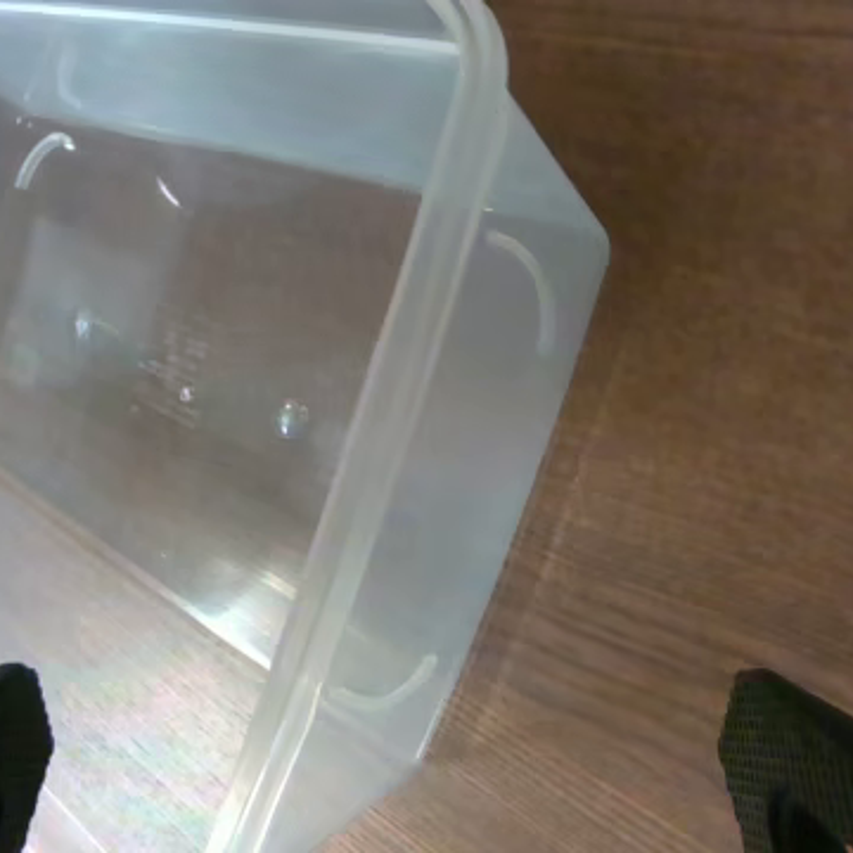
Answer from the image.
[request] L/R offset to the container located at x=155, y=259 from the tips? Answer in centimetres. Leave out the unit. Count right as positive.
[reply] -8.9
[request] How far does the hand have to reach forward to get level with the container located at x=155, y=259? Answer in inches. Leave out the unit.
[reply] 9.1
